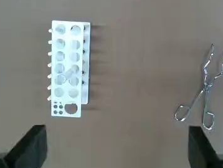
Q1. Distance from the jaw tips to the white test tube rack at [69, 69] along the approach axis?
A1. 39.1 centimeters forward.

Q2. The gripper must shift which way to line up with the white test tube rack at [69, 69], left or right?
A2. Left!

